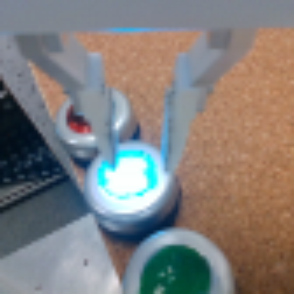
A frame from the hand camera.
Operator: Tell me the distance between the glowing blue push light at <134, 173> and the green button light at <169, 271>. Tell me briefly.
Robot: Looks like 71 millimetres.
